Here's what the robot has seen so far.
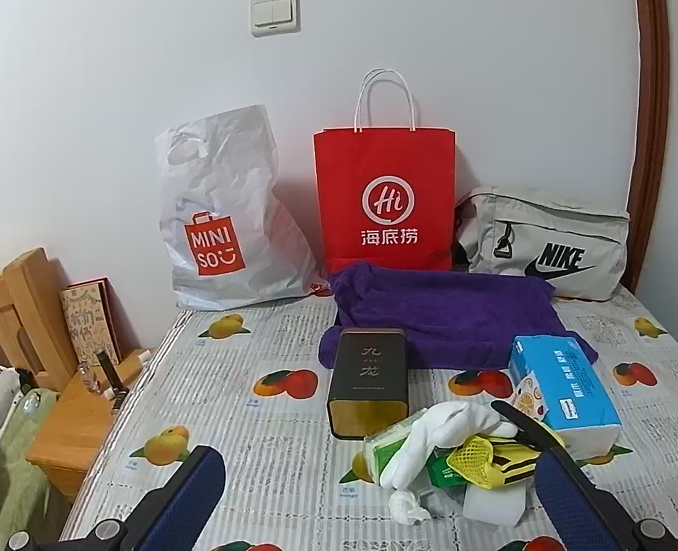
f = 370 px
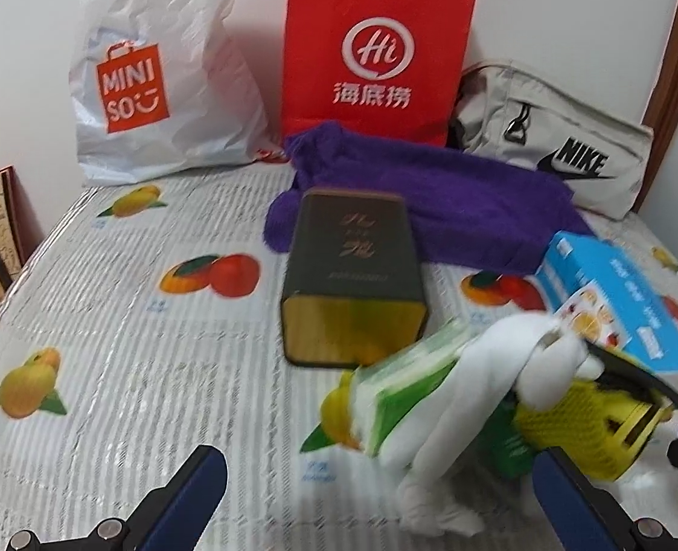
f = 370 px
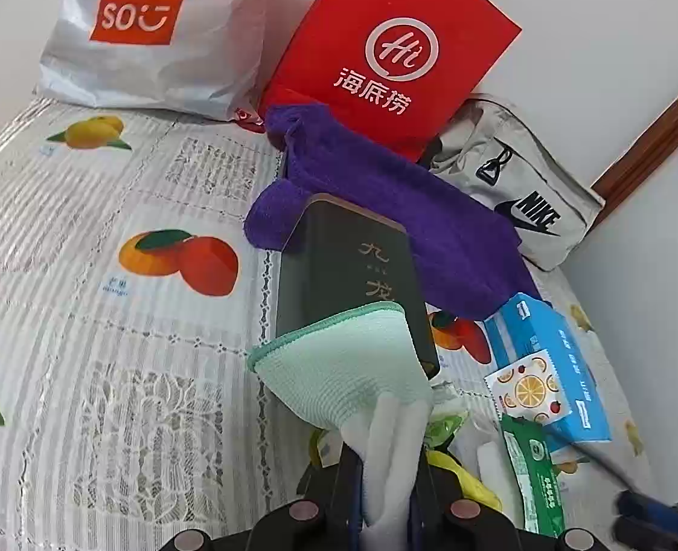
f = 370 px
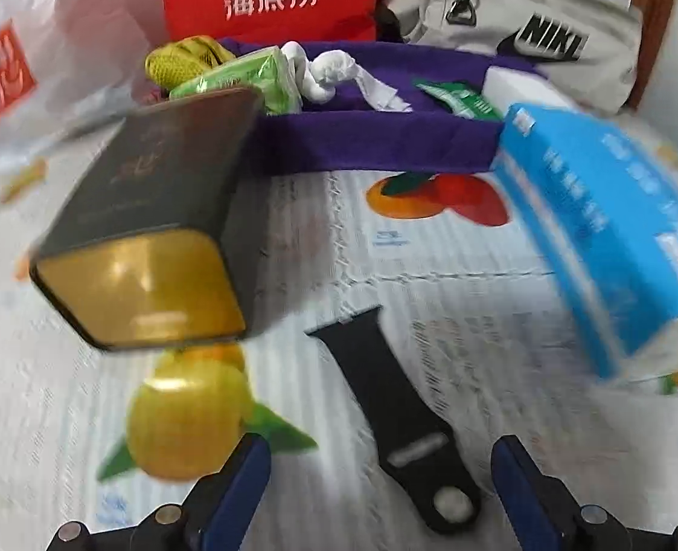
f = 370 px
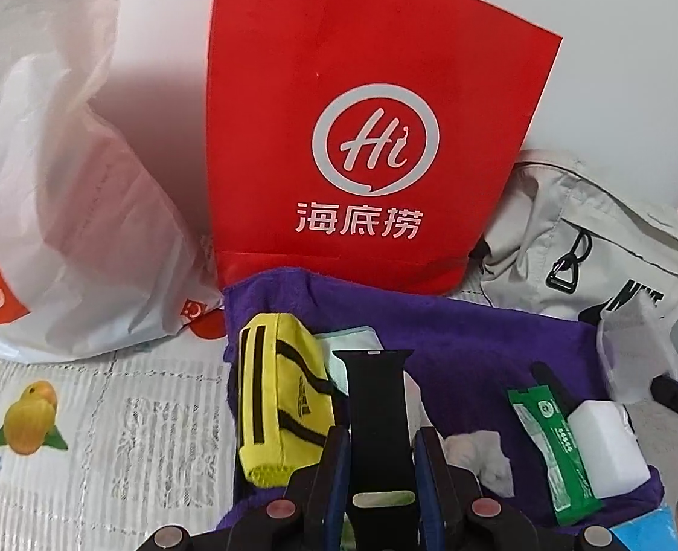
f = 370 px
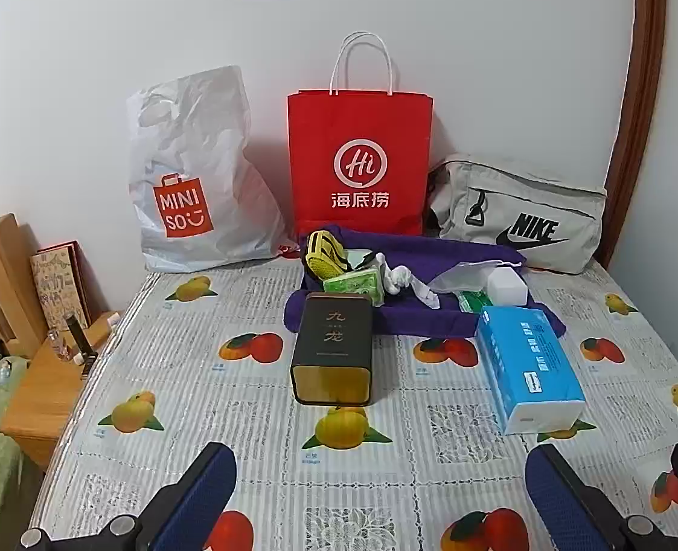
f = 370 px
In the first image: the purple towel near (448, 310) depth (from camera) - 57 centimetres.
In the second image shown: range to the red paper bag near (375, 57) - 41 centimetres.
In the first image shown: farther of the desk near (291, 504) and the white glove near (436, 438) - The desk.
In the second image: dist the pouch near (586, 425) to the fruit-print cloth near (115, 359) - 28 centimetres.
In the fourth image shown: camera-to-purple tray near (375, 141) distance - 21 centimetres.
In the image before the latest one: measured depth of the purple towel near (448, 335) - 32 centimetres.
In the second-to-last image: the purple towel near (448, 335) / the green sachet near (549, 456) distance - 14 centimetres.
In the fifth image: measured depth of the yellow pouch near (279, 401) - 18 centimetres.
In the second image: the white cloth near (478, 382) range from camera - 13 centimetres.
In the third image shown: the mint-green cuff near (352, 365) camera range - 12 centimetres.
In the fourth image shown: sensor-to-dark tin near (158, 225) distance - 10 centimetres.
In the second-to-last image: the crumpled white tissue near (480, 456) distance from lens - 20 centimetres.
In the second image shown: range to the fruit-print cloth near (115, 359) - 22 centimetres.
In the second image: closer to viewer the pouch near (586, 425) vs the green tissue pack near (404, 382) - The pouch.
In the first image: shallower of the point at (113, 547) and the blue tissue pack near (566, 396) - The point at (113, 547).
